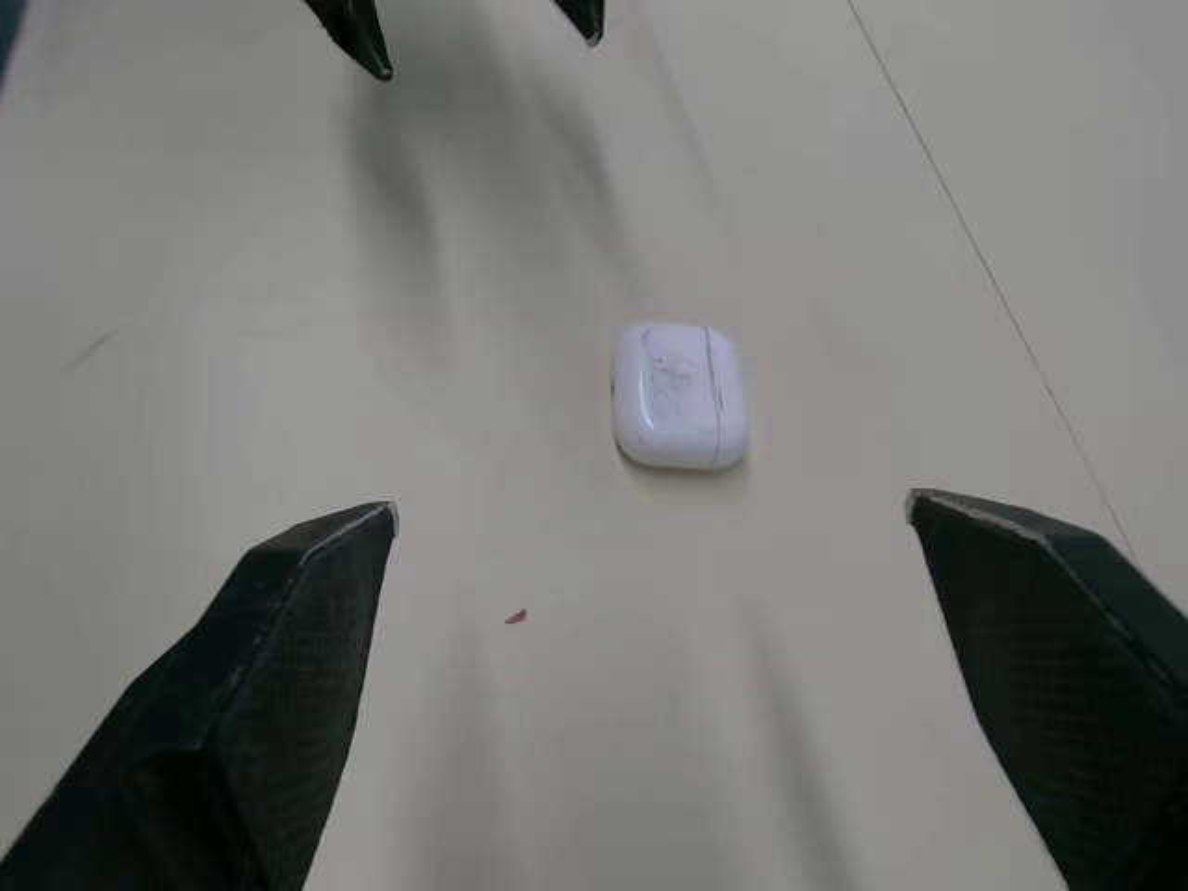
how wide the earbud case is? Something like 4.5 cm.
Estimate depth: the earbud case. The depth is 23.5 cm.
